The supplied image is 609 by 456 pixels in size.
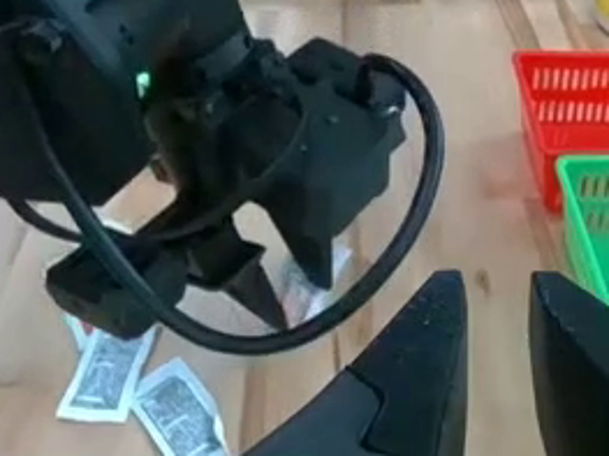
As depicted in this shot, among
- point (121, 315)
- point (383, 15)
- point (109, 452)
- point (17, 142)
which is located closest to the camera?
point (17, 142)

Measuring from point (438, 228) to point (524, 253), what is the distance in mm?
54

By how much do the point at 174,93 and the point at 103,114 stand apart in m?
0.07

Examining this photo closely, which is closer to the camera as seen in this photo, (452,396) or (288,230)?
(452,396)

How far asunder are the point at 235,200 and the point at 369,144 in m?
0.06

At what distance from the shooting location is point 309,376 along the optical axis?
382mm

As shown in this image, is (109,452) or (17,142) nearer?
(17,142)

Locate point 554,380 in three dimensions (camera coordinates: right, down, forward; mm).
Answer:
(30, 18, 88)

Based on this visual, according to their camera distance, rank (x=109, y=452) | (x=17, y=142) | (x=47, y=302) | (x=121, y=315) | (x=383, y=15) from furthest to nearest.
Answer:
(x=383, y=15)
(x=47, y=302)
(x=109, y=452)
(x=121, y=315)
(x=17, y=142)

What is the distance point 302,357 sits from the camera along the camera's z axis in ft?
1.28

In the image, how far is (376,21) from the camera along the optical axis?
2.101 feet

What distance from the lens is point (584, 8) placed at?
25.72 inches

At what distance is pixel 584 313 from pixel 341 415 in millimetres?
36

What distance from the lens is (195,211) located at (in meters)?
0.33

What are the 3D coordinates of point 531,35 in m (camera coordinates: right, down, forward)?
(0.194, -0.165, 0.617)

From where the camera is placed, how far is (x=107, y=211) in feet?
1.57

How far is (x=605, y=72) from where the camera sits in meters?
0.49

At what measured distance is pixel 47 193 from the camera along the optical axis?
0.805 feet

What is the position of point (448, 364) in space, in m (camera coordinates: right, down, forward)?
(0.014, 0.014, 0.075)

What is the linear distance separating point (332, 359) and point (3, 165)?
0.647 feet

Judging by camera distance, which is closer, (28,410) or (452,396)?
(452,396)

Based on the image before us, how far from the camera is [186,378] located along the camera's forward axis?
0.39m
